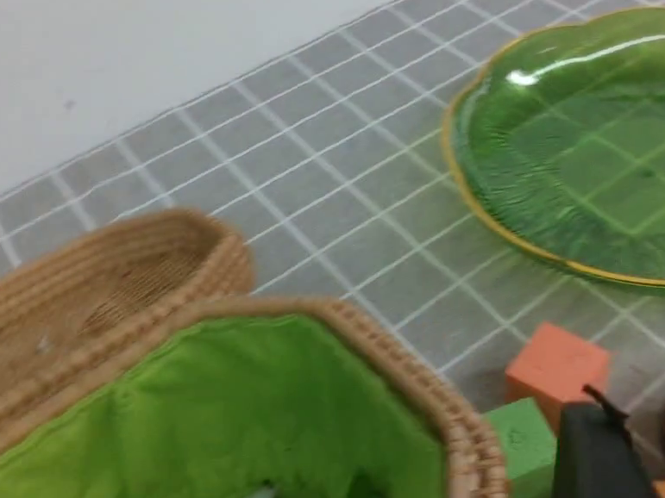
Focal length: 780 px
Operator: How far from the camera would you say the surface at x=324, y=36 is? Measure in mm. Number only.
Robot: 634
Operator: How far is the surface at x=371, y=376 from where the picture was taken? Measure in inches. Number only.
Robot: 10
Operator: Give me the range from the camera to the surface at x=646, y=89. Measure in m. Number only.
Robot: 0.51
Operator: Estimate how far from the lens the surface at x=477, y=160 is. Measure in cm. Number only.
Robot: 47
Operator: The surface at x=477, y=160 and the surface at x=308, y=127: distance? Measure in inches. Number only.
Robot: 5
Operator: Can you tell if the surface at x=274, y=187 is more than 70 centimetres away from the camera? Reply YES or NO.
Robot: NO
